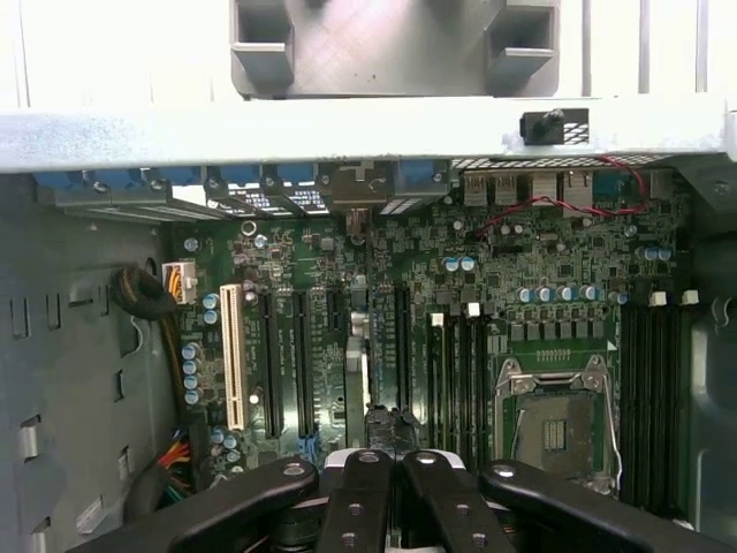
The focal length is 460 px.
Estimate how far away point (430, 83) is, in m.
0.288
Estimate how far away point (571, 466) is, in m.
0.289
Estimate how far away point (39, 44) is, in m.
0.288
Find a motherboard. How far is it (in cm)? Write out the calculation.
Pixel: (475, 327)
Edges: (181, 339), (632, 331)
Apparent size = √((632 - 181)² + (339 - 331)²) = 451 px
Actual size ≈ 28.0 cm
Depth = focal length · actual size / apparent size = 460 · 28.0 / 451 = 28.6 cm
